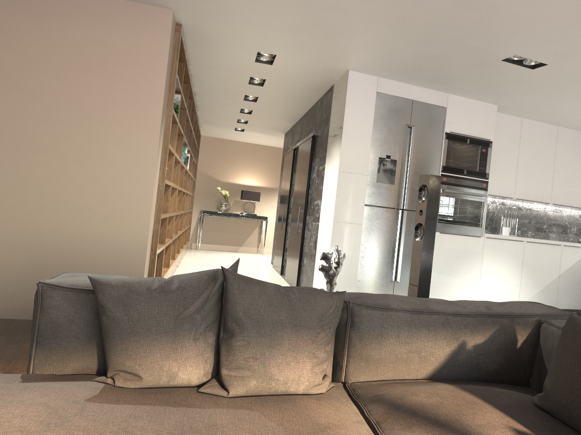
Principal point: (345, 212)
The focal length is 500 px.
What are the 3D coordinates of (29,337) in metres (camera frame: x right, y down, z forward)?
(-2.08, 0.82, 3.29)

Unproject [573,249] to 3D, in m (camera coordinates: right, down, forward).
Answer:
(2.91, 0.47, 6.35)

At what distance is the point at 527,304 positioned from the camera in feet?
7.22

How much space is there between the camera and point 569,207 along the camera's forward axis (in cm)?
665

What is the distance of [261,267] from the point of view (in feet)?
28.6

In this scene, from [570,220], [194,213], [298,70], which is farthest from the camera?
[194,213]

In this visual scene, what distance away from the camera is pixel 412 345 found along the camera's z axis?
74.8 inches

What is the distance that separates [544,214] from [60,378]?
6502mm

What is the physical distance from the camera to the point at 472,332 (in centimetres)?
198

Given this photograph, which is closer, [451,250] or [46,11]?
[46,11]

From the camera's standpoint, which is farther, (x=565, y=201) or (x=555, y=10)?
(x=565, y=201)

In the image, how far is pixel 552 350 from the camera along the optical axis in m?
1.93

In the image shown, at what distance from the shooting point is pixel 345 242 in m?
5.08

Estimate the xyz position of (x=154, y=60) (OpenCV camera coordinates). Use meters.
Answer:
(-1.50, -1.19, 3.92)

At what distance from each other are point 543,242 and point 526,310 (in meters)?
4.33

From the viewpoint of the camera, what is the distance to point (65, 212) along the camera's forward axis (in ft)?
12.4

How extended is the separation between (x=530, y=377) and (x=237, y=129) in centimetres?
846

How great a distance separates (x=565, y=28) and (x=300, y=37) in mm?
2084

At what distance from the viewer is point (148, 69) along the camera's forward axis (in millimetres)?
3904

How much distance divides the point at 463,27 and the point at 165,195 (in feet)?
10.8

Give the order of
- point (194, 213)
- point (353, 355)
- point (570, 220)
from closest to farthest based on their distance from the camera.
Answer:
point (353, 355), point (570, 220), point (194, 213)

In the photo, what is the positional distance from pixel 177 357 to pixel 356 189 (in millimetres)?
3708

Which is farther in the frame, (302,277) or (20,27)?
(302,277)
